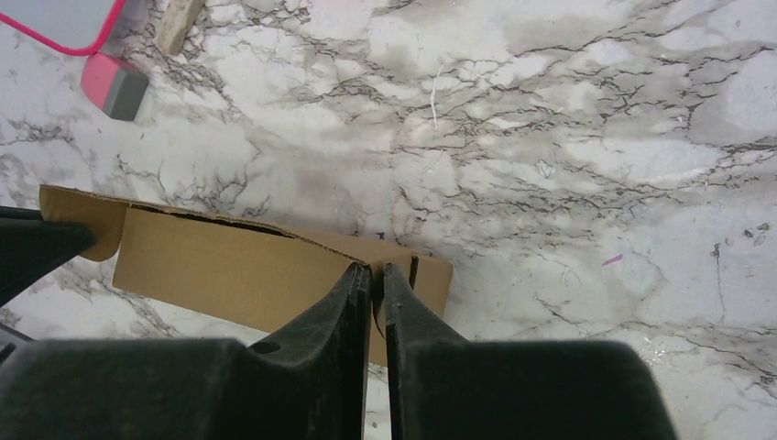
Prompt: Does the part of the box near (246, 270) lie within pixel columns width / 2 to width?
A) yes B) no
Response: B

Prompt: If I flick the eraser block near (114, 84) sideways toward whichever left-or-right border of the image is farthest, does it go right or left?
A) right B) left
Response: A

